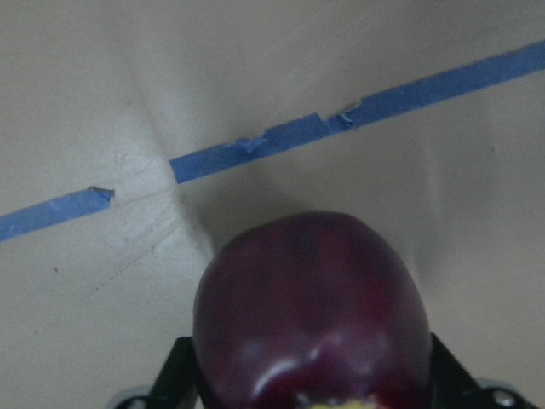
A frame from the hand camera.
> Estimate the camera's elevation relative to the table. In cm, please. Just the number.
14.5
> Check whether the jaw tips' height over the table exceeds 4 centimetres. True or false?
false
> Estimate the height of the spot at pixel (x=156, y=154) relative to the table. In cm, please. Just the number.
0.0
